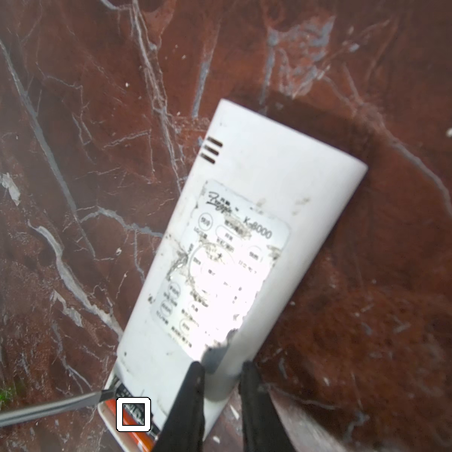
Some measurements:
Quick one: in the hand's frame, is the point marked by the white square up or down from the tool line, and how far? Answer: down 3.8 cm
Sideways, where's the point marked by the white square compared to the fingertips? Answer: left 3.9 cm
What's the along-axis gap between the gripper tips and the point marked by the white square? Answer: roughly 0.8 cm
